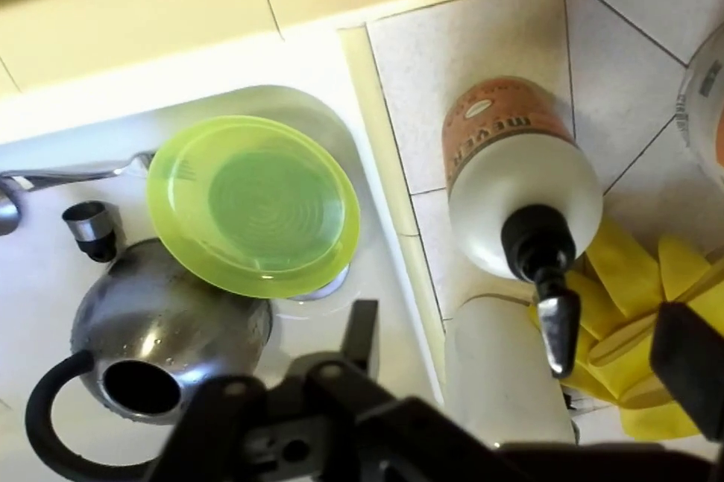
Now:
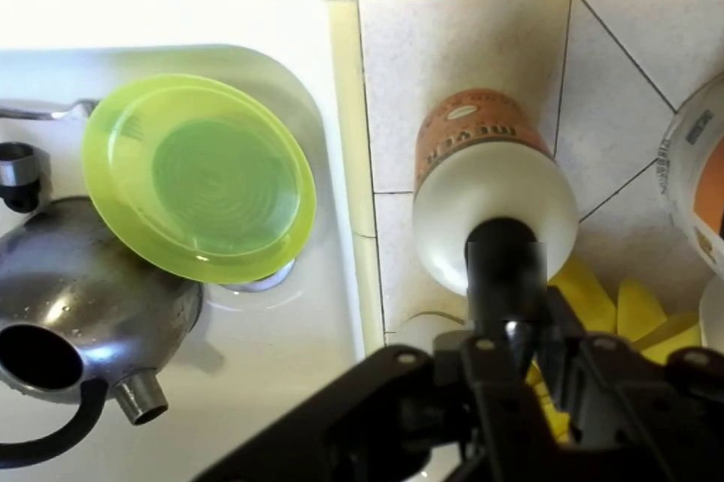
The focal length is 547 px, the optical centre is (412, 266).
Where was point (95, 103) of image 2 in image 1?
[150, 155]
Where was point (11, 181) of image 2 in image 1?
[91, 236]
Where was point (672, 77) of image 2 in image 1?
[677, 34]
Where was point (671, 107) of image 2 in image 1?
[681, 63]
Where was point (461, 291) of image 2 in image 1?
[505, 274]
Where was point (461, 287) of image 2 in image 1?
[505, 271]
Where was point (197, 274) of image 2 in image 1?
[264, 292]
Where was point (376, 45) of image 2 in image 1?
[389, 62]
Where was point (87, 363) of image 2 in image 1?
[183, 386]
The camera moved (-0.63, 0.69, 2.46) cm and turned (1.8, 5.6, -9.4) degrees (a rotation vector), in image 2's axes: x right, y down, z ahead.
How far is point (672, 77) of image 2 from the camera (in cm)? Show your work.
Same point in image 1: (677, 34)
Lens distortion: small
With the camera's turn undone = (677, 34) rotated by (-1.8, -5.6, 9.4) degrees = (642, 103)
Shift in x = 642 - 672 = -30 px
Pixels from centre = 642 - 412 = 230 px
Depth = (focal length * move right - pixels from centre * move ahead) / shift = (547 * (-0.63) - 230 * 2.46) / (-30) = (-344.61 - 565.8) / (-30) = -910.41 / (-30) = 30.3 cm
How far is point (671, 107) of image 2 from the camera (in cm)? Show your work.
Same point in image 1: (681, 63)
Lens distortion: small
With the camera's turn undone = (681, 63) rotated by (-1.8, -5.6, 9.4) degrees = (642, 130)
Shift in x = 642 - 671 = -29 px
Pixels from centre = 642 - 412 = 230 px
Depth = (focal length * move right - pixels from centre * move ahead) / shift = (547 * (-0.63) - 230 * 2.46) / (-29) = (-344.61 - 565.8) / (-29) = -910.41 / (-29) = 31.4 cm
